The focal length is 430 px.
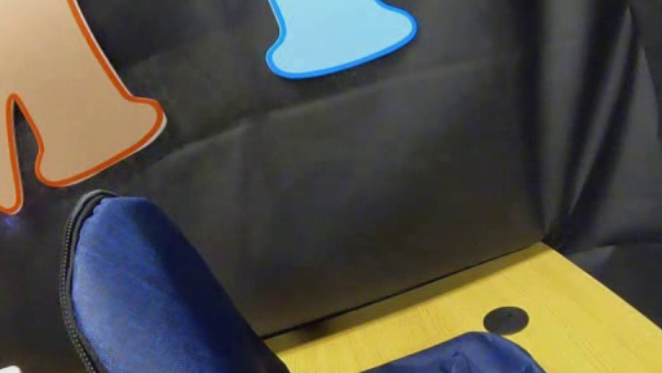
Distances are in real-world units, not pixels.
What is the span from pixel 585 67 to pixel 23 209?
2.476ft

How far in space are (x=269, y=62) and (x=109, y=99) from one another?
0.18 metres

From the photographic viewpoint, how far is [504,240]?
628mm

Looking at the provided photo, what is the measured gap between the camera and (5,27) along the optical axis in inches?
13.23

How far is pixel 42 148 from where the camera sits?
39.2 cm

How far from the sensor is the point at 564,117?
1.818 feet

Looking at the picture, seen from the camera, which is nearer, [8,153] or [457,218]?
[8,153]

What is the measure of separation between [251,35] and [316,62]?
0.259 feet

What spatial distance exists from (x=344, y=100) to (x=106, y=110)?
264 millimetres

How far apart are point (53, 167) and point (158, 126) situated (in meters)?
0.13

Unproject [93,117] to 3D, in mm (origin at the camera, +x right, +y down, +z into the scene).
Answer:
(-248, -101, 408)

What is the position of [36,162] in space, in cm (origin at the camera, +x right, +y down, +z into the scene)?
(-31.9, -5.3, 39.4)

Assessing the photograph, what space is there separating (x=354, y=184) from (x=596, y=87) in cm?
40.1

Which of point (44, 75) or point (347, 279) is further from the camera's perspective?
point (347, 279)

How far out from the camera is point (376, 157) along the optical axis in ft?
1.72

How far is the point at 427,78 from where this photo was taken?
1.668 feet

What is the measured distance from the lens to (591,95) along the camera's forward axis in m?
0.53

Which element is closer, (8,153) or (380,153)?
(8,153)

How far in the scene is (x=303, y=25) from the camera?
1.477 ft

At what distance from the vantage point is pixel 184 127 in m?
0.45

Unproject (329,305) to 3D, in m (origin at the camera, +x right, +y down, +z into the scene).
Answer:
(-0.001, 0.187, 0.580)
